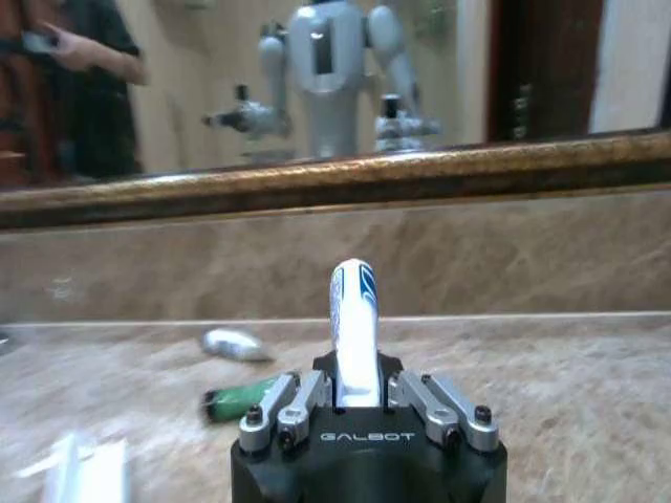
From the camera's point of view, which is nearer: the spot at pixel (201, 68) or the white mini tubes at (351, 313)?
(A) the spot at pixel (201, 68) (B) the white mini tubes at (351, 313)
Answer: B
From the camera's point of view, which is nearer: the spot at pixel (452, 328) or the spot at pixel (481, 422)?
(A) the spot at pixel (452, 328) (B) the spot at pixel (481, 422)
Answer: B
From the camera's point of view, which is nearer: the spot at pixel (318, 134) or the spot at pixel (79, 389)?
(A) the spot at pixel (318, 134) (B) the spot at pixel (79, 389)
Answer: B
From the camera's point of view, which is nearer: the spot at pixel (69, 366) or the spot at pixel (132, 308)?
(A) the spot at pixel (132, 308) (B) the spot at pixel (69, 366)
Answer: B
